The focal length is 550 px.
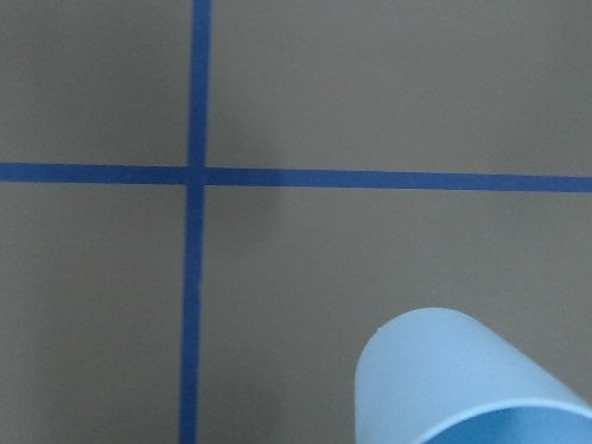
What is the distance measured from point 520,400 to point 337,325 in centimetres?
19.2

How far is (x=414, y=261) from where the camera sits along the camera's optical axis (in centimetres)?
32.9

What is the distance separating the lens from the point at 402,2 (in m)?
0.306

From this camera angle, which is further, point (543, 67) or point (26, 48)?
point (543, 67)

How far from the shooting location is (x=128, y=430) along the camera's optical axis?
0.321 m

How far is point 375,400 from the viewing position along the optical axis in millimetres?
160

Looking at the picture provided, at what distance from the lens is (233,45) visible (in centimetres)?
29.8

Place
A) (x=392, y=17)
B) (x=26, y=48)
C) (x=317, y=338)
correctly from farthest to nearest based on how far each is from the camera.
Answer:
(x=317, y=338)
(x=392, y=17)
(x=26, y=48)

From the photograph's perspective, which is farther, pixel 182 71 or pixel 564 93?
pixel 564 93

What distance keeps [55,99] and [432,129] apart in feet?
0.680

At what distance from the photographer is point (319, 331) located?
32.8 cm

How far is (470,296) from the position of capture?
1.107ft

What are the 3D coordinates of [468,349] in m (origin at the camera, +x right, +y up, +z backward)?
(0.052, -0.038, -0.164)

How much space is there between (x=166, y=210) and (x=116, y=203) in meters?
0.026

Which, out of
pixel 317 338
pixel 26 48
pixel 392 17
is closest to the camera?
pixel 26 48

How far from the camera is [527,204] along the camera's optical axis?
334 millimetres

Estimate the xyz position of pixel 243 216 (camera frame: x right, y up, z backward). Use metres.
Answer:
(-0.029, 0.003, -0.312)

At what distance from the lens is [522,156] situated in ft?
1.079

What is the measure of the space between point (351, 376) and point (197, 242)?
123 mm

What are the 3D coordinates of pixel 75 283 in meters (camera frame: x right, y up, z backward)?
(-0.119, -0.033, -0.305)

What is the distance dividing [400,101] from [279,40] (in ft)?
0.252

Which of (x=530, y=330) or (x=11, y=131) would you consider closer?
(x=11, y=131)

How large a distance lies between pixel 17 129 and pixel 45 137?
14 mm
